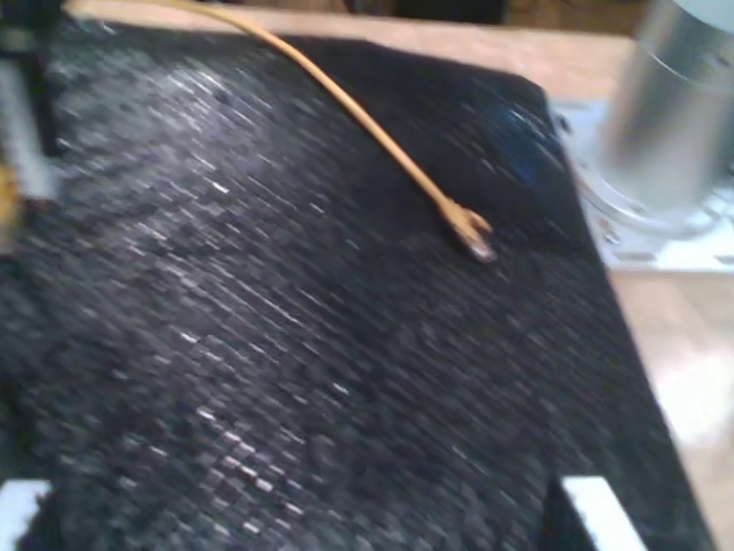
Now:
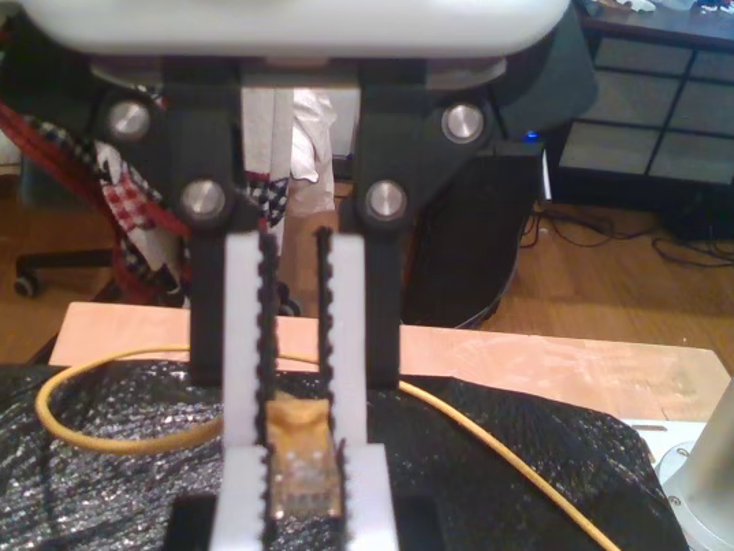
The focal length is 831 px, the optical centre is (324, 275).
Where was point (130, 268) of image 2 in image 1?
hidden
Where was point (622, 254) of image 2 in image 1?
[622, 17]
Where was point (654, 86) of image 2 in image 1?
out of view
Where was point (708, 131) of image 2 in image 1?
out of view
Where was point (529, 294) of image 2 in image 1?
hidden
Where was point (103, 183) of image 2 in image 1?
out of view
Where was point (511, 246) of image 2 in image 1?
[499, 0]
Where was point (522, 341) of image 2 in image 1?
[457, 32]
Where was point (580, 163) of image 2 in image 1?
out of view
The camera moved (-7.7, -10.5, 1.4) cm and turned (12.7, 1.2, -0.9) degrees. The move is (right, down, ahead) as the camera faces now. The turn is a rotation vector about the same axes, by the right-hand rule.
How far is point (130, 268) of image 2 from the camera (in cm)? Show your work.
In image 1: hidden, so can't triangulate
Depth ≈ 123.4 cm
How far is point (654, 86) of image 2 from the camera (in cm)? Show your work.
In image 1: out of view, so can't triangulate
Depth ≈ 224.5 cm
